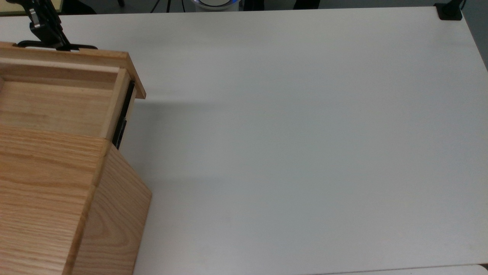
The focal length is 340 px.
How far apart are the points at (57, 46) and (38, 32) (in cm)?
6.7
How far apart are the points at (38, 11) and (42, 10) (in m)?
0.017
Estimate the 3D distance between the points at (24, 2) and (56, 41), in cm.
8.3
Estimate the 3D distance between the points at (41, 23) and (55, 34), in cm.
3.6
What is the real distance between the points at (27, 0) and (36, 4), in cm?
1.6
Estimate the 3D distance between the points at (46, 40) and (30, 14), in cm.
5.0
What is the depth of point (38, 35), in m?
0.606
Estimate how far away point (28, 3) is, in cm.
58.2
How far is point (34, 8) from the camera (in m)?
0.593
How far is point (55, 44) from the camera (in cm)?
66.2
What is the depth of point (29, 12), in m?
0.590
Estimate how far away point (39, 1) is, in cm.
61.2
